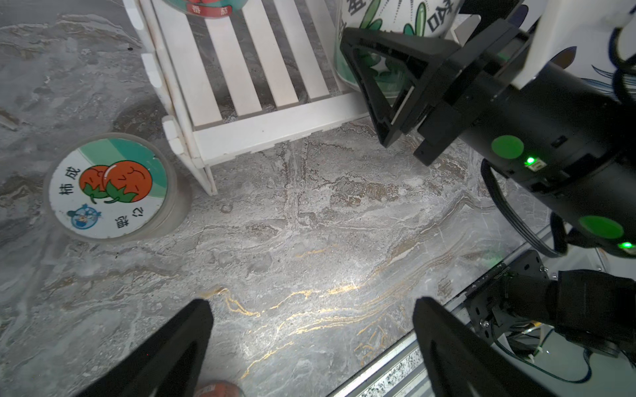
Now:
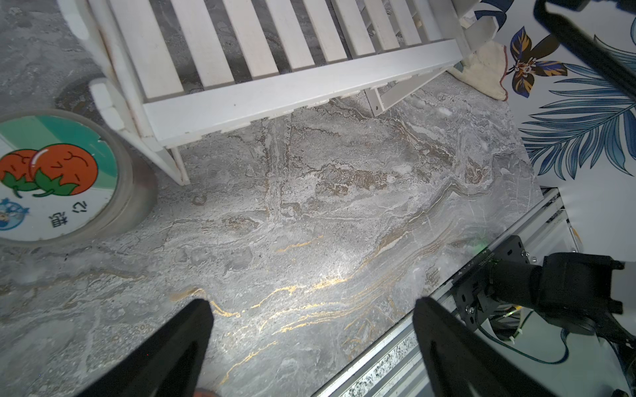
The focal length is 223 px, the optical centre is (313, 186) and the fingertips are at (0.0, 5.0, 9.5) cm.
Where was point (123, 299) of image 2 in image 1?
[161, 294]
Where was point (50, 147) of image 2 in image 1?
[117, 163]
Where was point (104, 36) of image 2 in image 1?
[167, 81]
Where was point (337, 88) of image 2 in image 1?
[348, 115]
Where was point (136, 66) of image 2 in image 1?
[187, 102]
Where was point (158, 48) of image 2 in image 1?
[203, 85]
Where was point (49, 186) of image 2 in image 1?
[116, 195]
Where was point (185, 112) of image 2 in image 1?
[224, 137]
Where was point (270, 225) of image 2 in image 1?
[288, 232]
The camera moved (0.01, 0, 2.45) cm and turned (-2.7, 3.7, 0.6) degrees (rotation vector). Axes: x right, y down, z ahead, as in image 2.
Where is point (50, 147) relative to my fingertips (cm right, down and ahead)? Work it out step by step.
Same point in image 1: (117, 163)
Lens distortion: small
With the camera's turn undone = (117, 163) rotated by (2.7, -3.7, -0.6) degrees = (88, 153)
Disparity in x = 88 - 50 = 38 px
Pixels from centre = 88 - 313 = -225 px
Depth = (focal length * move right - pixels from centre * move ahead) / disparity = (223 * 0.01 - (-225) * 2.45) / 38 = (2.23 - (-551.25)) / 38 = 553.48 / 38 = 14.6 cm
Right of the camera ~ -17.3 cm
Down from the camera ~ -2.4 cm
Offset = (right, down, depth) - fingertips = (-17.3, -2.4, 14.6) - (0.0, 5.0, 9.5) = (-17.3, -7.4, 5.1) cm
Between the fingers? no
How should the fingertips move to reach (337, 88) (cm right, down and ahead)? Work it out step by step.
Same point in image 1: (348, 115)
Lens distortion: small, but non-square pixels can throw off triangulation
Depth ~ 16.7 cm
Right of the camera ~ 1.8 cm
Down from the camera ~ -6.9 cm
Offset = (right, down, depth) - fingertips = (1.8, -6.9, 16.7) - (0.0, 5.0, 9.5) = (1.8, -11.9, 7.2) cm
Between the fingers? no
